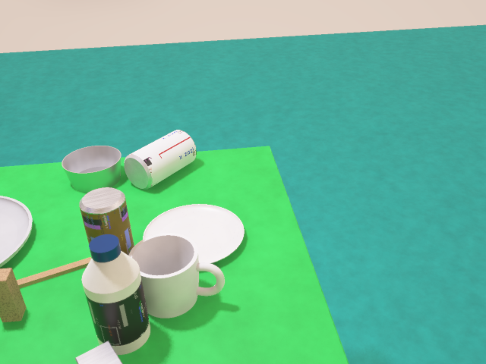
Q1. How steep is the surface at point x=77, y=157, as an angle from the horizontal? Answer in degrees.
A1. 80

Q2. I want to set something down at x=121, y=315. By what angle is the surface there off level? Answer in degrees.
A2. 90

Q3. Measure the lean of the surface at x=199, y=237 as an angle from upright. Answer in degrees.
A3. 90

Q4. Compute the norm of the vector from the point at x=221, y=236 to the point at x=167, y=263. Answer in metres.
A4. 0.109

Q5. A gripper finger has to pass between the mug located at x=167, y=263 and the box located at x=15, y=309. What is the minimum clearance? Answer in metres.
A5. 0.137

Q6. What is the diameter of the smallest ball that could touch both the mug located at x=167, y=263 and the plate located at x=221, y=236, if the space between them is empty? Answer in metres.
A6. 0.008

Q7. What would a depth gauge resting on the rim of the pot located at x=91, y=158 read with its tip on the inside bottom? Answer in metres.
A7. 0.040

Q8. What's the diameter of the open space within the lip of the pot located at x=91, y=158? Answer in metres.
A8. 0.098

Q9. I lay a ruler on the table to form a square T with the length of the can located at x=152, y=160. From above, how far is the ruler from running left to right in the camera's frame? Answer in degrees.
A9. 37

